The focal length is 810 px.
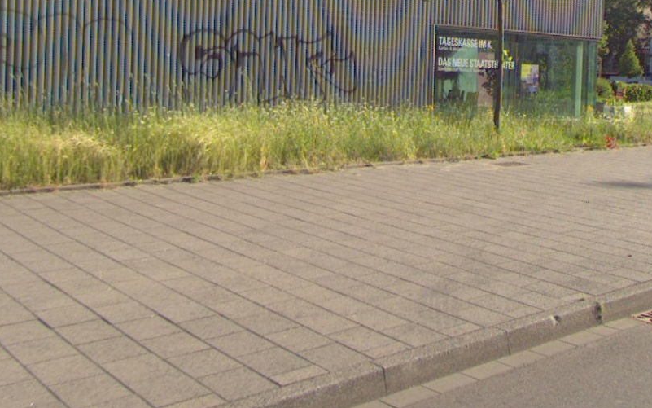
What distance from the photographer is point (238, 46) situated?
18355 millimetres

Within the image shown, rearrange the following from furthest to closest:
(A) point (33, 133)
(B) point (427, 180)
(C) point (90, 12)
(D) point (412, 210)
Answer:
(C) point (90, 12) → (B) point (427, 180) → (A) point (33, 133) → (D) point (412, 210)

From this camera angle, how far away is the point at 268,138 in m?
10.7

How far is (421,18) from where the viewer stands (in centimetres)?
2142

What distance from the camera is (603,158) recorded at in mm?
13038

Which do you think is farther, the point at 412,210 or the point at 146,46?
the point at 146,46

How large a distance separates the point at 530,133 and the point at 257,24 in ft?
22.3

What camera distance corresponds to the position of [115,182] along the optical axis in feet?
29.1

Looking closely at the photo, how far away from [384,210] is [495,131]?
6.62 m

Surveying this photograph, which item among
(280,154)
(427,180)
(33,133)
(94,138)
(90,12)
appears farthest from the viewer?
(90,12)

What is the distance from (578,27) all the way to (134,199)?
20.4 meters

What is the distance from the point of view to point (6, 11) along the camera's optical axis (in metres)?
15.3

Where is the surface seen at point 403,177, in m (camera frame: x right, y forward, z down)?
(0.97, 10.23, -0.32)

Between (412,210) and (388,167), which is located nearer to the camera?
(412,210)

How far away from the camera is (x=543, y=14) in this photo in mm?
24197

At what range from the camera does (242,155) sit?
34.0 feet

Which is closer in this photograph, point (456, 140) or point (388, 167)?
point (388, 167)

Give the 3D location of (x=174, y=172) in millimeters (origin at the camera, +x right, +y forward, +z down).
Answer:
(-1788, 9576, -366)

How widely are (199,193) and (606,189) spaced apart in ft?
16.2

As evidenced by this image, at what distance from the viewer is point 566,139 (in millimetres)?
15319

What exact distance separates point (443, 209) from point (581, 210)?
5.08 feet

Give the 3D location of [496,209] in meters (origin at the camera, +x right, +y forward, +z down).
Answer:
(1.75, 8.37, 0.05)

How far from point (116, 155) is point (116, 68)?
807 centimetres
